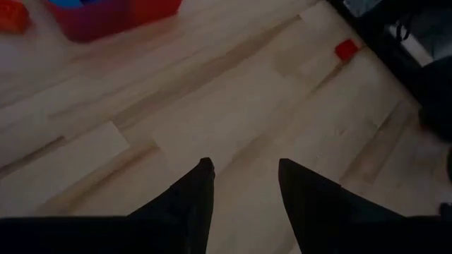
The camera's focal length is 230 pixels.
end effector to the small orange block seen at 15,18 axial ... 20 centimeters.
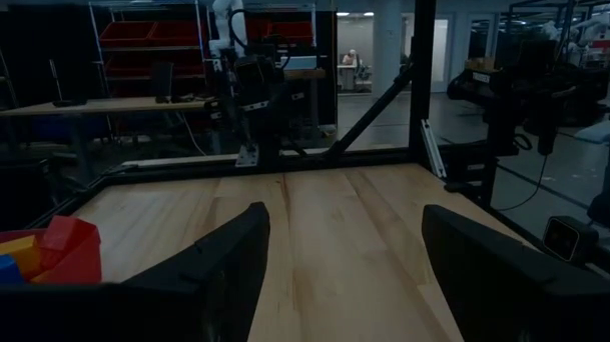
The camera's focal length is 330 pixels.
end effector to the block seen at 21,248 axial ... 20 centimeters.
